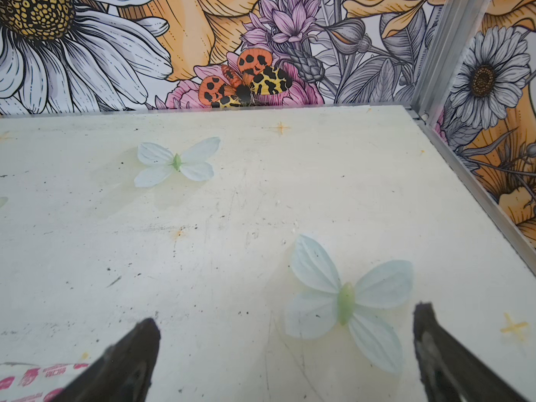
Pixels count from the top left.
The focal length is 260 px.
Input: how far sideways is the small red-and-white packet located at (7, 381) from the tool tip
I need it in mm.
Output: Left: 179 millimeters.
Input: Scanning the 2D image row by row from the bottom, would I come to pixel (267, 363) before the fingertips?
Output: Yes.
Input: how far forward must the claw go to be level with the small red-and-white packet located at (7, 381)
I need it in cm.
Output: About 3.4 centimeters.
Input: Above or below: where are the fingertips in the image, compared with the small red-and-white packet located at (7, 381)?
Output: Above.
